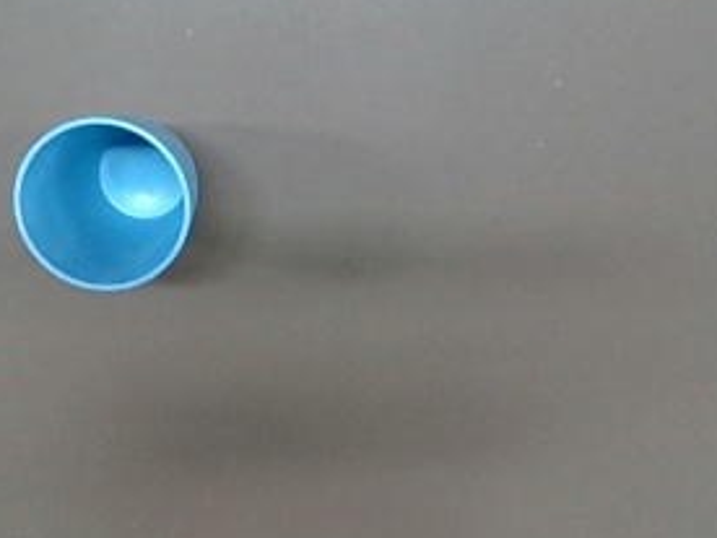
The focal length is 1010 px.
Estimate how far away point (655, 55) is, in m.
0.527
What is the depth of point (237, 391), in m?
0.587
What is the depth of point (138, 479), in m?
0.605
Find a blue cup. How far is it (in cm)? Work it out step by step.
Location: (107, 183)
Edges: (105, 118), (105, 289)
Size in pixels = 289 - 118 = 171 px
Actual size ≈ 8.8 cm
Depth = focal length × actual size / size in pixels = 1010 × 8.8 / 171 = 52.0 cm
